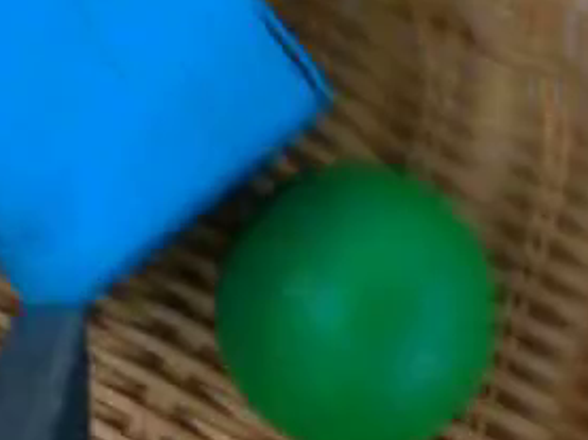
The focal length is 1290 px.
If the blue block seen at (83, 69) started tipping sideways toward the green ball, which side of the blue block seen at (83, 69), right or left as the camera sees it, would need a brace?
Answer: right
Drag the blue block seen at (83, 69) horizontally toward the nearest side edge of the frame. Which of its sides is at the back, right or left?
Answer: right
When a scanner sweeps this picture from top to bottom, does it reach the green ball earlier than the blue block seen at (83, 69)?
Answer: no
